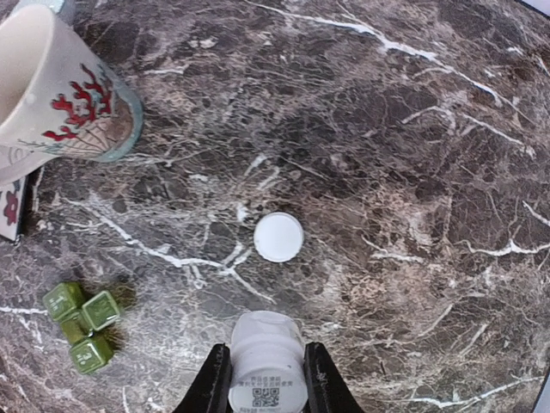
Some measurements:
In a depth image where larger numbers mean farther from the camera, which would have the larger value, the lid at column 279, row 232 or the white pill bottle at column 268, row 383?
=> the lid
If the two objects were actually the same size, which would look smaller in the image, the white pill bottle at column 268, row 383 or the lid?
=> the lid
